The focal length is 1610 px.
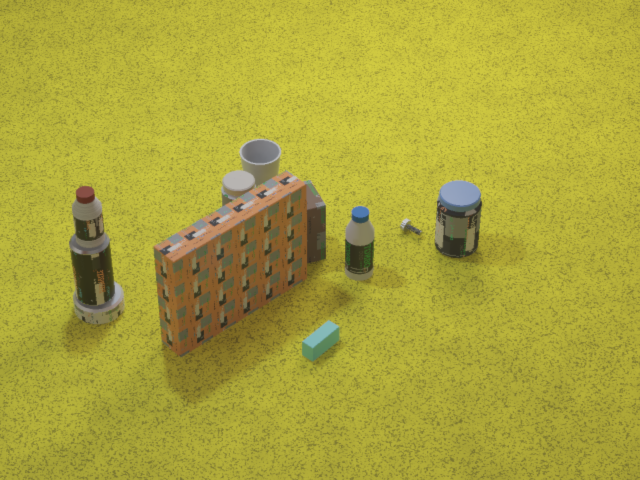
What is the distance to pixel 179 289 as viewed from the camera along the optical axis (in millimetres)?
2554

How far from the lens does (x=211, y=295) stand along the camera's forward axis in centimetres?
262.2

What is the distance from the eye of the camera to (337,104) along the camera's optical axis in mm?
3177

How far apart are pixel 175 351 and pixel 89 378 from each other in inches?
5.81

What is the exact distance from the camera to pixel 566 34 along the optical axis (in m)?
3.363

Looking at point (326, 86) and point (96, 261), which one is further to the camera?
point (326, 86)

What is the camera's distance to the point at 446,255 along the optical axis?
2.830 meters

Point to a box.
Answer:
(231, 262)

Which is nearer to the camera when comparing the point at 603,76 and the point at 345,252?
the point at 345,252

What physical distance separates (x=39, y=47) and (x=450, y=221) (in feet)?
3.408

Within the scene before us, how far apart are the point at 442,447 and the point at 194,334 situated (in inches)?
17.82

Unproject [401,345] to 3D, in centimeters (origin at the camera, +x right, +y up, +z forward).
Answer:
(13.5, -17.5, 267.2)

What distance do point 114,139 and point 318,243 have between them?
526 millimetres

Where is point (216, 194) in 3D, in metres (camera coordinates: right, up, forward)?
(-0.191, 0.084, 2.966)

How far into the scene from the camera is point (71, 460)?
2482 mm

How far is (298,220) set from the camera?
268.9cm

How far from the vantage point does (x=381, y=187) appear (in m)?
2.983

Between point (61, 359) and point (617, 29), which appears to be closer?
point (61, 359)

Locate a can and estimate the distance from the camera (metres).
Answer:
(92, 272), 2.637 metres
